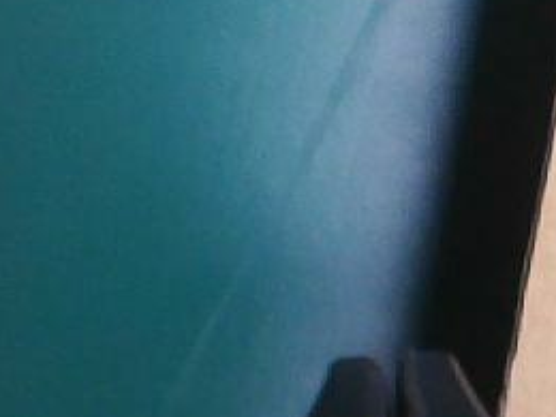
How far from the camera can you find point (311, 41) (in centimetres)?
25.9

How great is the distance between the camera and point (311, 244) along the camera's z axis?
0.261 metres

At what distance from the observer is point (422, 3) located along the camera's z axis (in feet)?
0.852

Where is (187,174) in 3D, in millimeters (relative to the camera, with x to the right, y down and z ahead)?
(-22, -8, 258)

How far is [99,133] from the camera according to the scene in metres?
0.257

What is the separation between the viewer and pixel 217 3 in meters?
0.257

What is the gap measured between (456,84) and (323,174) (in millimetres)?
40

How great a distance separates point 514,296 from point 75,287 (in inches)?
4.23

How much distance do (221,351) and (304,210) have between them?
0.040m

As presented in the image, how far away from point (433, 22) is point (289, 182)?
2.12 inches

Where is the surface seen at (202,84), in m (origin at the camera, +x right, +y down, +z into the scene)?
(-0.018, -0.030, 0.258)

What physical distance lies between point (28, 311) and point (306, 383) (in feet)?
0.223

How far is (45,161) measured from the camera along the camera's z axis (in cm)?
25.6

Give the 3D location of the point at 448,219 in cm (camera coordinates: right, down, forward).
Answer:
(4.3, 0.3, 26.3)

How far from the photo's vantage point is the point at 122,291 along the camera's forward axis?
0.848ft

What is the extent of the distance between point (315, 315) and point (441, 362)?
0.491ft

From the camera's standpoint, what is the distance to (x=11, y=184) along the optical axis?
25.5 centimetres

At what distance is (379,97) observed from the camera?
260 millimetres
